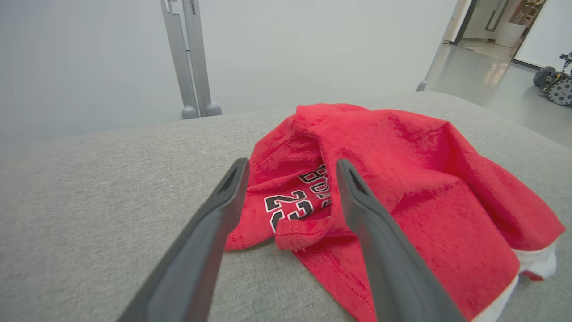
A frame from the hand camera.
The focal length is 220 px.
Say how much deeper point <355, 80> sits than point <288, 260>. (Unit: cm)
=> 67
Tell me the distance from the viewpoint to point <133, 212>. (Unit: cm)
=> 18
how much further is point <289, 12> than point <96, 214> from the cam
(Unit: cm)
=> 41
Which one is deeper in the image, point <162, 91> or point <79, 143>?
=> point <162, 91>
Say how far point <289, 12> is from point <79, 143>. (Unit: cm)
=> 56
